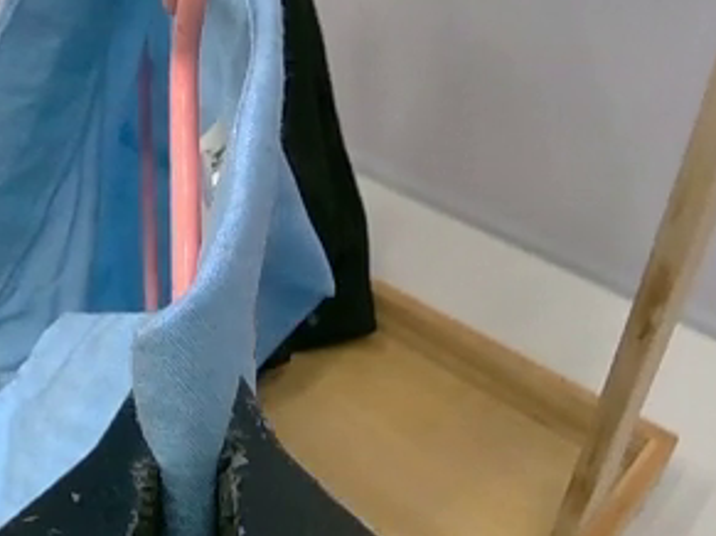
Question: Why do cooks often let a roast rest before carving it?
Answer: Resting helps the meat hold on to its juices when it is cut.

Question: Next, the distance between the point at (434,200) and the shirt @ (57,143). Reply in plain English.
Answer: From the point at (434,200) to the shirt @ (57,143) it is 35.8 in.

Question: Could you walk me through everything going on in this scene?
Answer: Light blue fabric hangs on the left alongside some pink tubing, and a fold of it sits between two dark, worn gripper fingers. A black piece of fabric hangs behind it, above a shallow wooden base with a raised edge. A wooden post stands on the right, and a plain pale wall fills the background.

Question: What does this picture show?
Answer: It shows a gripper at a fold of light blue cloth, with black fabric, a wooden base and a wooden post nearby.

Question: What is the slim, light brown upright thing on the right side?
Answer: It is a wooden post.

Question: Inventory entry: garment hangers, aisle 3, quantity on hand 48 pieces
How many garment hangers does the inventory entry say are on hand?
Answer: The entry lists 48 pieces on hand.

